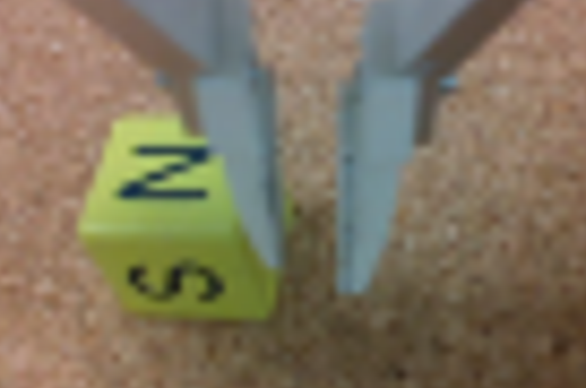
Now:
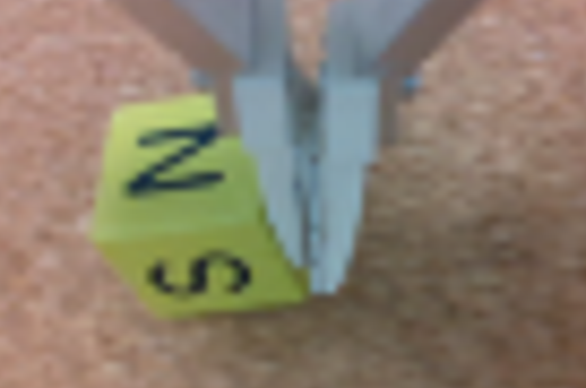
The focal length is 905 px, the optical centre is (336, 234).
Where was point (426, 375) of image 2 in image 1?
[94, 374]
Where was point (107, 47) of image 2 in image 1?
out of view
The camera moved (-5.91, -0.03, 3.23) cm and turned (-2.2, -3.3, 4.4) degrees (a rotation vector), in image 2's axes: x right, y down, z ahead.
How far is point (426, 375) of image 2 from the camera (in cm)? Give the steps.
In image 1: (94, 374)
Lens distortion: small
Corrected for the turn = (94, 374) rotated by (2.2, 3.3, -4.4) degrees = (160, 353)
Disparity in x = 160 − 426 = -266 px
Pixels from centre = 160 − 336 = -176 px
Depth = (focal length × move right − pixels from centre × move ahead) ÷ disparity = (905 × (-5.91) − (-176) × 3.23) ÷ (-266) = (-5348.55 − (-568.48)) ÷ (-266) = -4780.07 ÷ (-266) = 18.0 cm
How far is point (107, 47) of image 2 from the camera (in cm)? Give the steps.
In image 1: out of view, so can't triangulate
Depth ≈ 25.9 cm
